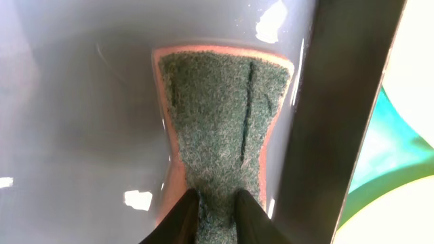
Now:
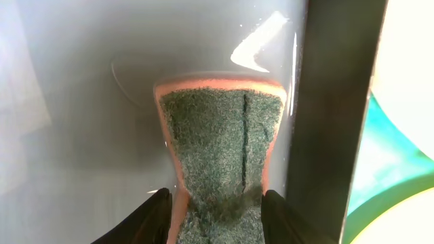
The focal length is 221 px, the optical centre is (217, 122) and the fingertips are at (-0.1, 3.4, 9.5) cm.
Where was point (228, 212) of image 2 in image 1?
[225, 187]
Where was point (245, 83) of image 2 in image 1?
[251, 52]
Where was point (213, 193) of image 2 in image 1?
[210, 166]
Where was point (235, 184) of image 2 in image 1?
[234, 157]
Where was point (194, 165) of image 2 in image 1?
[191, 136]
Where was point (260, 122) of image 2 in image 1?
[265, 93]
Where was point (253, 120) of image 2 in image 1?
[259, 90]
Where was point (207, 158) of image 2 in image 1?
[207, 128]
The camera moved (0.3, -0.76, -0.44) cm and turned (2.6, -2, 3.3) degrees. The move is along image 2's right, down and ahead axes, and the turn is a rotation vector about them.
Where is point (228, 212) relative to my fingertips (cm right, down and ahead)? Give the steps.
In image 1: (225, 187)
Lens distortion: small
With the camera's turn undone = (225, 187) rotated by (-2.6, 2, -3.3) degrees = (237, 197)
Shift in y = 197 - 212 = -15 px
Pixels from centre = 197 - 122 = 75 px
Depth = (focal length · move down - pixels from centre · move ahead) / shift = (221 · (-0.76) - 75 · (-0.44)) / (-15) = (-167.96 - (-33)) / (-15) = -134.96 / (-15) = 9.0 cm
Right of the camera = (x - centre x) · depth / focal length = (228 - 217) · 9.0 / 221 = 0.4 cm
Down from the camera = (y - centre y) · depth / focal length = (212 - 122) · 9.0 / 221 = 3.7 cm
From the fingertips = (right, down, depth) - fingertips = (0.4, 3.7, 9.0) - (-0.1, 3.4, 9.5) = (0.5, 0.3, -0.5) cm
Between the fingers? yes
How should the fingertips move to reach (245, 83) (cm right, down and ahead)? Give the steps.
In image 1: (251, 52)
Lens distortion: small
With the camera's turn undone = (251, 52) rotated by (-2.6, 2, -3.3) degrees = (255, 60)
Shift in y = 60 - 83 = -23 px
Pixels from centre = 60 - 122 = -62 px
Depth = (focal length · move down - pixels from centre · move ahead) / shift = (221 · (-0.76) - (-62) · (-0.44)) / (-23) = (-167.96 - 27.28) / (-23) = -195.24 / (-23) = 8.5 cm
Right of the camera = (x - centre x) · depth / focal length = (245 - 217) · 8.5 / 221 = 1.1 cm
Down from the camera = (y - centre y) · depth / focal length = (83 - 122) · 8.5 / 221 = -1.5 cm
From the fingertips = (right, down, depth) - fingertips = (1.1, -1.5, 8.5) - (-0.1, 3.4, 9.5) = (1.2, -4.9, -1.0) cm
Between the fingers? no
